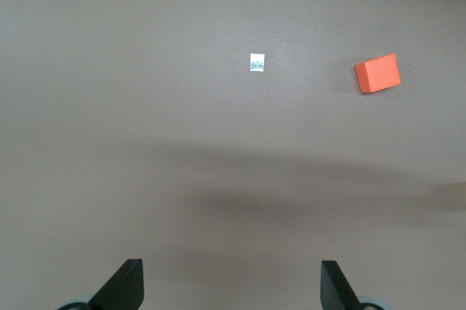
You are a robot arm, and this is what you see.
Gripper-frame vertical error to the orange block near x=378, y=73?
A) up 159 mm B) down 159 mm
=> A
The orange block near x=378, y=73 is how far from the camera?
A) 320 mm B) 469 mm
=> B
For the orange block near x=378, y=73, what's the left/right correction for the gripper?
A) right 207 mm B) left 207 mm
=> A
